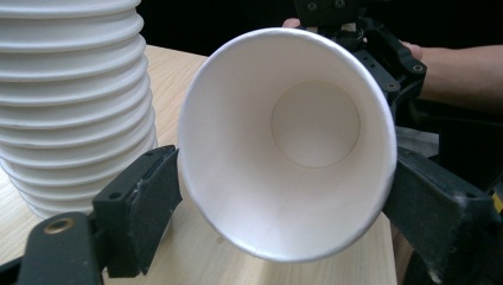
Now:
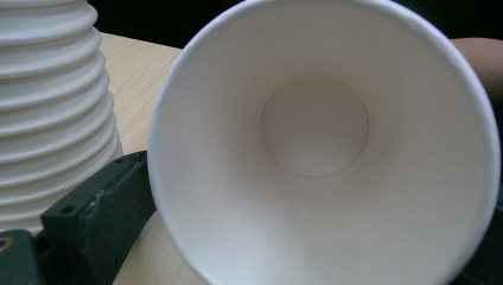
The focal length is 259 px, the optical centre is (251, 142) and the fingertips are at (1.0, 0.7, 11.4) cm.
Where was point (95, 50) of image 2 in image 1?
[140, 55]
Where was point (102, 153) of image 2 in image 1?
[141, 145]
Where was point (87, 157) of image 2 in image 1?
[127, 147]
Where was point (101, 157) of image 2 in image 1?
[140, 149]
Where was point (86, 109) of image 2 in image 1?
[130, 106]
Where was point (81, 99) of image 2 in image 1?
[127, 96]
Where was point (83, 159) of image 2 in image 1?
[124, 149]
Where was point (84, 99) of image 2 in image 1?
[130, 97]
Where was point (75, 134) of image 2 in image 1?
[119, 127]
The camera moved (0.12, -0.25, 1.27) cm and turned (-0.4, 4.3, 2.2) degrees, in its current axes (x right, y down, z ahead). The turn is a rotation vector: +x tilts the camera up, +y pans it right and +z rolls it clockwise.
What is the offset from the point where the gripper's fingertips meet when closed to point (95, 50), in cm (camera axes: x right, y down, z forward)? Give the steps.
In image 1: (140, 55)
Lens distortion: small
With the camera's turn undone = (140, 55) rotated by (0.4, -4.3, -2.2) degrees = (112, 55)
Disparity in x = 112 - 95 = 17 px
Pixels from centre = 112 - 251 = -139 px
Depth = (focal length * move right - pixels from centre * move ahead) / disparity = (259 * 0.12 - (-139) * 1.27) / 17 = (31.08 - (-176.53)) / 17 = 207.61 / 17 = 12.2 cm
Right of the camera ≈ -7.5 cm
Down from the camera ≈ -4.4 cm
Offset = (right, down, depth) - fingertips = (-7.5, -4.4, 12.2) - (1.0, 0.7, 11.4) = (-8.5, -5.1, 0.8) cm
Between the fingers? no
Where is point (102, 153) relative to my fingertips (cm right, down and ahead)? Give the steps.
In image 1: (141, 145)
Lens distortion: small, but the point shifts too little to triangulate reliably
Depth ≈ 14.5 cm
Right of the camera = (x - centre x) * depth / focal length = (102 - 251) * 14.5 / 259 = -8.3 cm
Down from the camera = (y - centre y) * depth / focal length = (153 - 142) * 14.5 / 259 = 0.6 cm
Offset = (right, down, depth) - fingertips = (-8.3, 0.6, 14.5) - (1.0, 0.7, 11.4) = (-9.3, -0.1, 3.1) cm
Between the fingers? no
